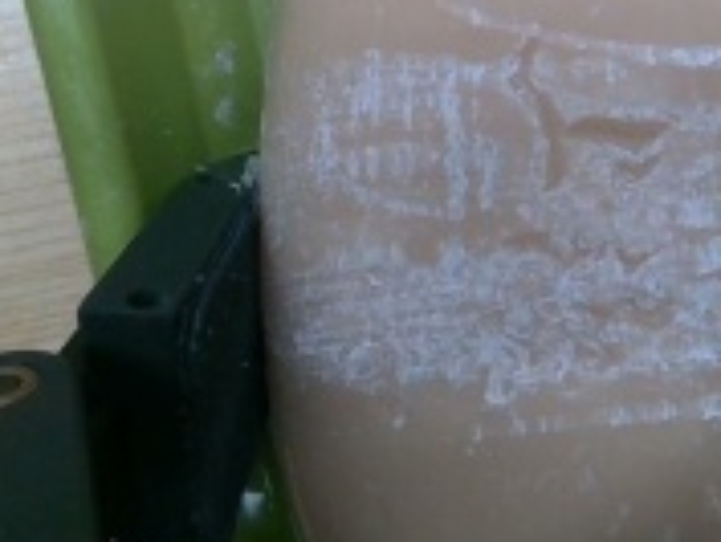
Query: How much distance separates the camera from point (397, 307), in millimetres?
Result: 73 mm
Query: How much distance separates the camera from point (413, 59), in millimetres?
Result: 71 mm
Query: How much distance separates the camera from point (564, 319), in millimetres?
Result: 71 mm
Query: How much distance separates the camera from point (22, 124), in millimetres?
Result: 130 mm
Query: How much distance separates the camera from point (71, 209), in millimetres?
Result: 132 mm
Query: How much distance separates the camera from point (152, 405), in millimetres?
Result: 71 mm
